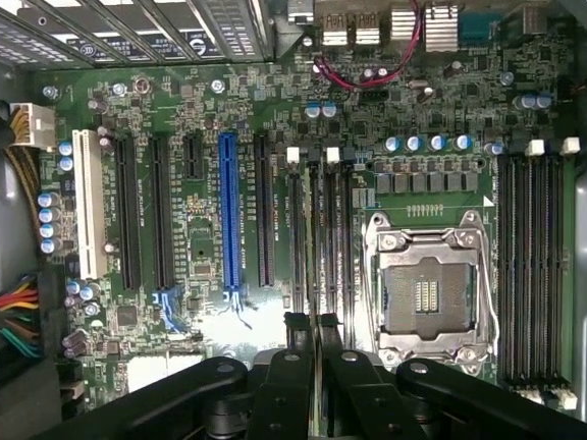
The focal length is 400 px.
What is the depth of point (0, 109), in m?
0.217
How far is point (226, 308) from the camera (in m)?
0.245
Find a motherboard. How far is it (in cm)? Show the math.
Pixel: (233, 196)
Endpoints: (45, 233), (572, 218)
Span in pixels = √((572 - 45)² + (233 - 218)²) = 527 px
Actual span ≈ 31.4 cm
Depth = focal length × actual span / span in pixels = 400 × 31.4 / 527 = 23.8 cm
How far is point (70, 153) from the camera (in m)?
0.232
